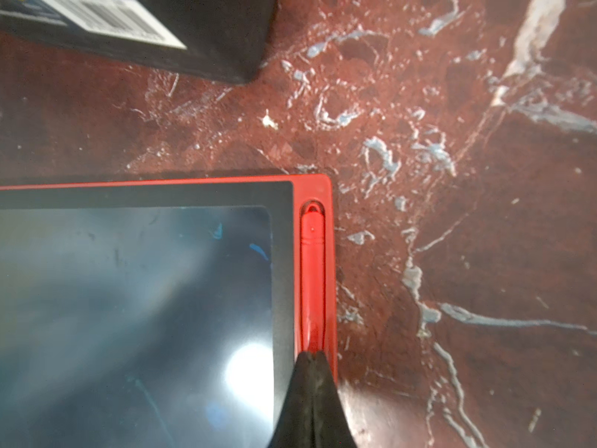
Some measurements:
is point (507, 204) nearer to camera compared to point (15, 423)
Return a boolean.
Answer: true
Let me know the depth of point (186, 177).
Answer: about 11.7cm
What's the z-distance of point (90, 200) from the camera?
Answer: about 12.5cm
